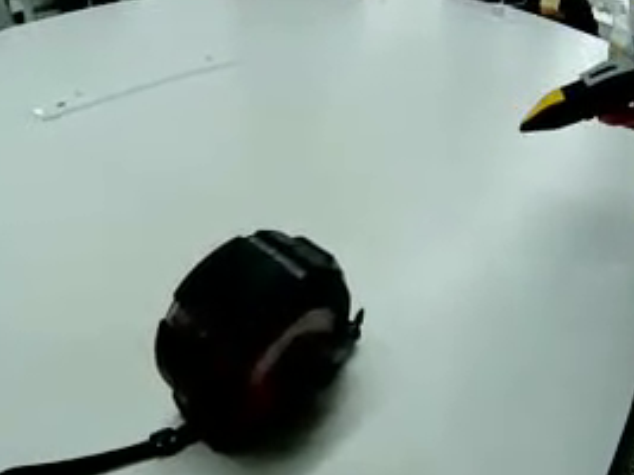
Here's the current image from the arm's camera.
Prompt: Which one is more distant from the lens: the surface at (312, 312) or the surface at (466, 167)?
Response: My answer is the surface at (466, 167).

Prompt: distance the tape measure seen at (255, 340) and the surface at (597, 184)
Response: About 0.474 m.

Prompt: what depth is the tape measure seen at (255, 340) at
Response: The depth is 0.176 m.

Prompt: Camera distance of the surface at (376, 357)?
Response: Depth: 0.274 m.

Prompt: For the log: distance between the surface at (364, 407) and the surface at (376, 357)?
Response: 0.035 m or so.

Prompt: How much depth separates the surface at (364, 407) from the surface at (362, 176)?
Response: My estimate is 0.191 m.

